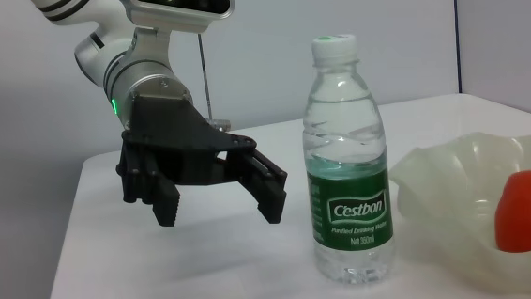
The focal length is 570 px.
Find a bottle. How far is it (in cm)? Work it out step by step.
Position in the image: (350, 168)
Opposite edges: (305, 163), (386, 156)
Span in the image = √((386 − 305)² + (163 − 156)²) = 81 px
Actual span ≈ 5.8 cm
Distance = focal length × actual span ÷ span in the image = 570 × 5.8 ÷ 81 = 40.8 cm
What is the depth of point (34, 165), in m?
0.83
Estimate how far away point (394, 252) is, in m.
0.42
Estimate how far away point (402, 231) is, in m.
0.48
